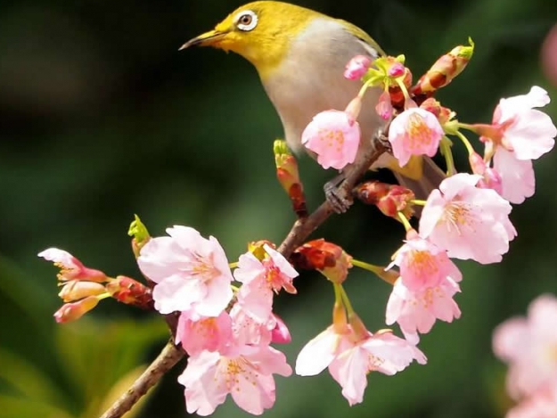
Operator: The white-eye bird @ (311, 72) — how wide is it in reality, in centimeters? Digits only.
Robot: 4.2
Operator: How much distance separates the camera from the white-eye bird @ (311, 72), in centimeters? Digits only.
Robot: 57.0
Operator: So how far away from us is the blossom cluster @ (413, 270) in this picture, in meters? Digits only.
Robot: 0.413
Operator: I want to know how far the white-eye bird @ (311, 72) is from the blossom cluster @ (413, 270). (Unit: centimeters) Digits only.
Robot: 17.0
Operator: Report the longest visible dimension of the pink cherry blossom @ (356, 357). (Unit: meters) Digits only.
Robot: 0.035
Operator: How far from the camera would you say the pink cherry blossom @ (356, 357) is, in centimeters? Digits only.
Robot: 44.2
